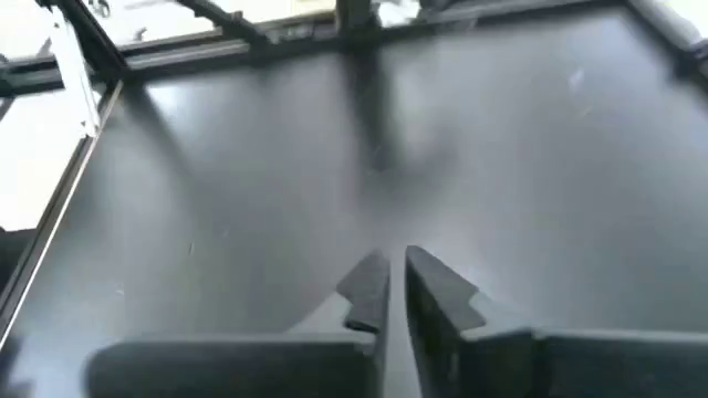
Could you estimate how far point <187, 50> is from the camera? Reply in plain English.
About 53.0 centimetres.

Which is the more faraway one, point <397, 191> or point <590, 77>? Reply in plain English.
Point <590, 77> is more distant.

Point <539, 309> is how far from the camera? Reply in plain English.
The depth is 26.1 centimetres.

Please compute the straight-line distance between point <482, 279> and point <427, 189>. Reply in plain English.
roughly 10.1 centimetres

